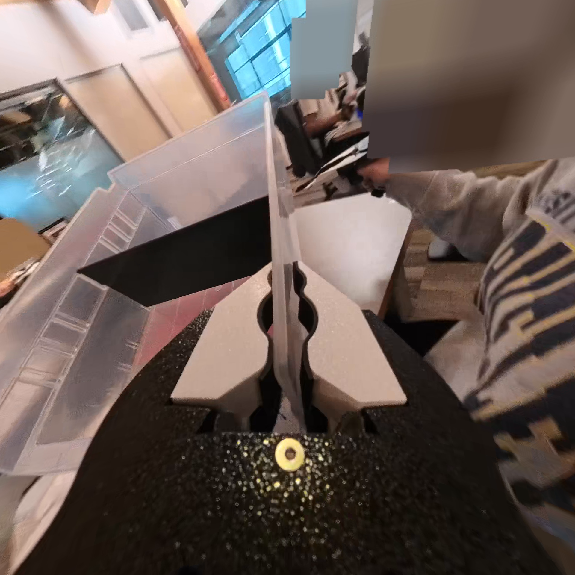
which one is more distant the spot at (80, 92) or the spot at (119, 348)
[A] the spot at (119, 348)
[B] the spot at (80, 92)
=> [B] the spot at (80, 92)
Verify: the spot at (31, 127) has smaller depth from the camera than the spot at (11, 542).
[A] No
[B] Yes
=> [A] No
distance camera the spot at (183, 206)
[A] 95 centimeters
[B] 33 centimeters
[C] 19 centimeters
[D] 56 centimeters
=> [B] 33 centimeters
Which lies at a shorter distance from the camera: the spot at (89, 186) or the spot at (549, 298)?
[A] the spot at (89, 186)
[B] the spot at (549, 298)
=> [B] the spot at (549, 298)
